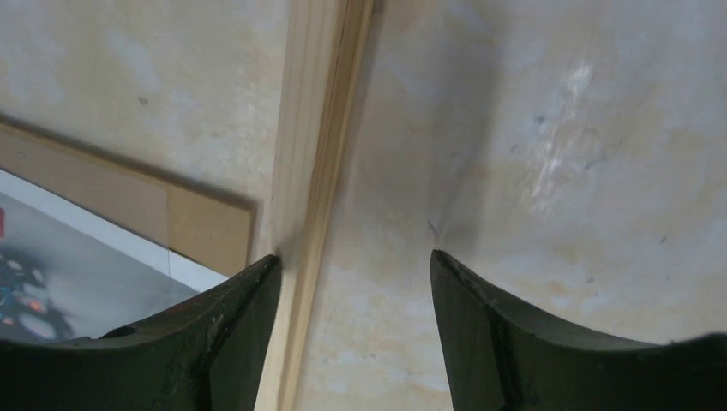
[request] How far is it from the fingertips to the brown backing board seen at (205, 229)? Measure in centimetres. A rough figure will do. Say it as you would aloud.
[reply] seven centimetres
